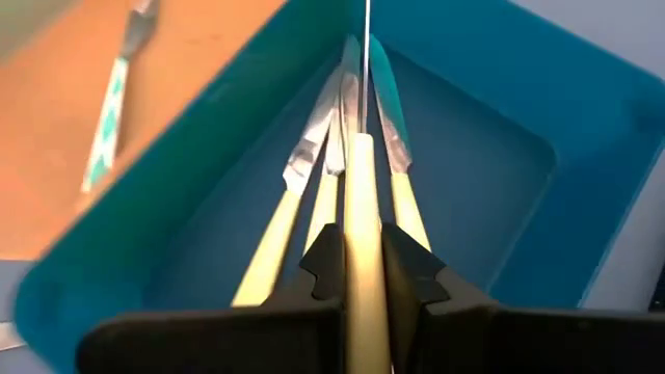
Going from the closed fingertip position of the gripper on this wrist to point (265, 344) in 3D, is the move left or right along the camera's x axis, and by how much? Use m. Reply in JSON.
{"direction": "left", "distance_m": 0.017}

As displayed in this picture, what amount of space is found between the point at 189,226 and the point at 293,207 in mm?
65

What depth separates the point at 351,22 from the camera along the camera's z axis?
0.227m

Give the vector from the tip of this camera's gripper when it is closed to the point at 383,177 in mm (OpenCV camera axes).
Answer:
(22, -25, 101)

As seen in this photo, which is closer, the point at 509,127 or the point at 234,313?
the point at 234,313

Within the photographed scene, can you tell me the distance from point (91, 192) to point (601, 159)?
29.5cm

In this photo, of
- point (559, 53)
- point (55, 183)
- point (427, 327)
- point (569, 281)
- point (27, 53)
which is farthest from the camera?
point (27, 53)

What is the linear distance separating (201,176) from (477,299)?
169 mm

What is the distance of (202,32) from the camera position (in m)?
0.244

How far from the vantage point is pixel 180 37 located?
244mm

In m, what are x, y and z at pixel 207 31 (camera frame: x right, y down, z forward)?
(-0.090, -0.113, 0.245)

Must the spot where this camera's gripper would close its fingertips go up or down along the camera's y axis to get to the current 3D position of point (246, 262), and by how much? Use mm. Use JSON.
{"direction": "down", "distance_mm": 26}

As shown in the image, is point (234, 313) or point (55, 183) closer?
point (234, 313)

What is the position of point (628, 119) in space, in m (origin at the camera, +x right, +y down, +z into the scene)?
(0.147, -0.033, 0.165)

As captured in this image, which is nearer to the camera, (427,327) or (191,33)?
(427,327)

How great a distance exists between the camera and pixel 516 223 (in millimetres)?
200

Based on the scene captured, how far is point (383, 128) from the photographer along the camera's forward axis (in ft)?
0.716

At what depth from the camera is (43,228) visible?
0.207 m

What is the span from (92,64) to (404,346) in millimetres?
278

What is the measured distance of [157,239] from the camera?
0.641 ft

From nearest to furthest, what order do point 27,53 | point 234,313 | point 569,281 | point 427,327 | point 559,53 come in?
1. point 234,313
2. point 427,327
3. point 569,281
4. point 559,53
5. point 27,53

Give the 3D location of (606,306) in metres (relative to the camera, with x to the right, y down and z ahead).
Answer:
(0.154, 0.067, 0.187)

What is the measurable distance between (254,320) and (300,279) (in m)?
0.035

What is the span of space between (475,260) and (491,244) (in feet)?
0.046

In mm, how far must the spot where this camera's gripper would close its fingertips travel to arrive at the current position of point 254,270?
103

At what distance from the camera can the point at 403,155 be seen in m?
0.213

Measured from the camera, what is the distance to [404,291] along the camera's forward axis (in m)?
0.072
